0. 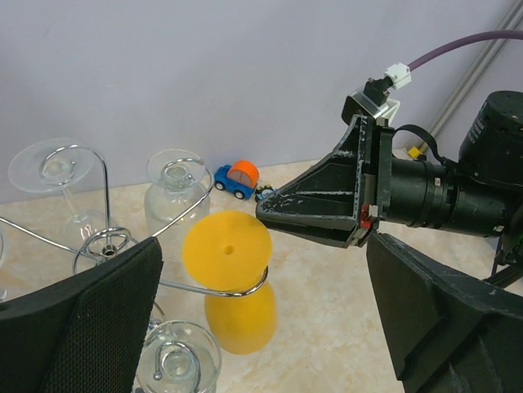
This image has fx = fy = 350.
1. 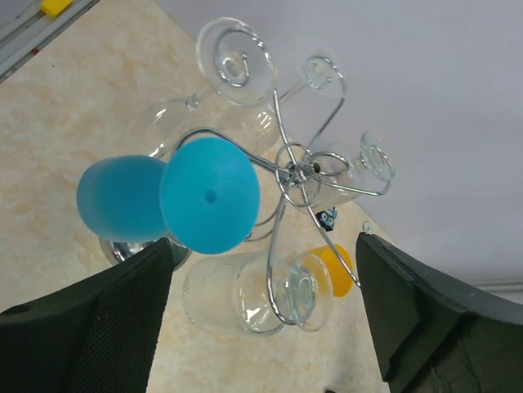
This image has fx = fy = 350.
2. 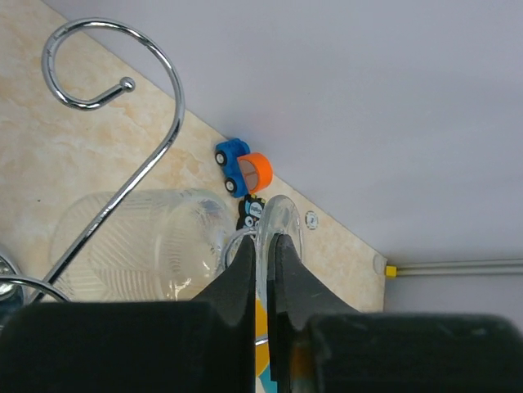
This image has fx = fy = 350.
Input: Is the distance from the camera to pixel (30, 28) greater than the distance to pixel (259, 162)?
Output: No
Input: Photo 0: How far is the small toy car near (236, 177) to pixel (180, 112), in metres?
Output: Roughly 0.180 m
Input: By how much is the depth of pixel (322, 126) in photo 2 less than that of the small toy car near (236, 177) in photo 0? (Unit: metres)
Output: 0.217 m
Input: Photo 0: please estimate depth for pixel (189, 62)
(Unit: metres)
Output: Roughly 0.597 m
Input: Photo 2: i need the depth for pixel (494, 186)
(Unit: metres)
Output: Roughly 0.577 m
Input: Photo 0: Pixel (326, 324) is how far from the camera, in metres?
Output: Roughly 0.635 m
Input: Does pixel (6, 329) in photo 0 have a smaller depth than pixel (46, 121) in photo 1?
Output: Yes
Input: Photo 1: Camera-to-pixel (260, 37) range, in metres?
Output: Roughly 0.641 m
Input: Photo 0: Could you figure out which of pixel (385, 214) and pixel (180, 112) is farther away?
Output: Pixel (180, 112)
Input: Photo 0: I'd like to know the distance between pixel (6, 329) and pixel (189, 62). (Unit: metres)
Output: Roughly 0.596 m
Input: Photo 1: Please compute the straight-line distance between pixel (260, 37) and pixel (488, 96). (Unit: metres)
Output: Roughly 0.409 m
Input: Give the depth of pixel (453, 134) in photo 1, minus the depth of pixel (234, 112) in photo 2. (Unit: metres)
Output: 0.106 m
